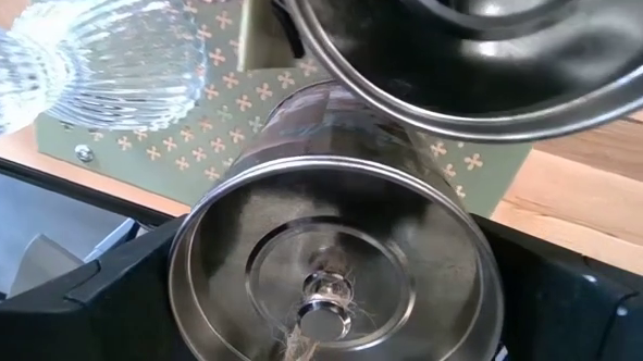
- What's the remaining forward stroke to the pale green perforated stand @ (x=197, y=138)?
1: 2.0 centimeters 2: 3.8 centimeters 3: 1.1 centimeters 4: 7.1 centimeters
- 4
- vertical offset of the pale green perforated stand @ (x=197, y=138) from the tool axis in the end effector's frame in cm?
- 0.7 centimeters up.
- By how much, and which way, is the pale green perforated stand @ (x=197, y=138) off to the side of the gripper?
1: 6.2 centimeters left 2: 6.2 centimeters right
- 1
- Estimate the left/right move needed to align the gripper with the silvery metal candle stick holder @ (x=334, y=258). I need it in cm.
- 0.3 centimeters left.
